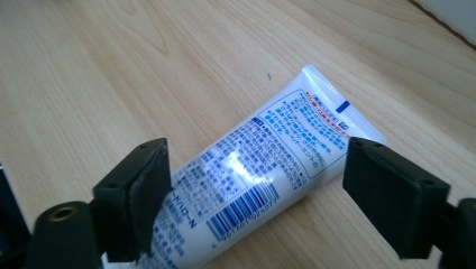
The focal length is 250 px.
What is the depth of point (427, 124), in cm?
13.4
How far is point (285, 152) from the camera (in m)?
0.11
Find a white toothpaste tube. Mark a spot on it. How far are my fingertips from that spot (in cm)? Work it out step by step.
Where the fingertips would meet: pixel (256, 148), depth ~ 11.2 cm
White toothpaste tube: pixel (280, 154), depth ~ 11.0 cm
Forward = object depth - fingertip depth = 11.0 - 11.2 = -0.2 cm
Right of the fingertips ~ 1.0 cm
Down from the fingertips ~ 0.2 cm
Straight-line distance = sqrt(forward**2 + right**2 + down**2) = sqrt((-0.2)**2 + 1.0**2 + 0.2**2) = 1.0 cm
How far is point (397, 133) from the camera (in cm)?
13.4
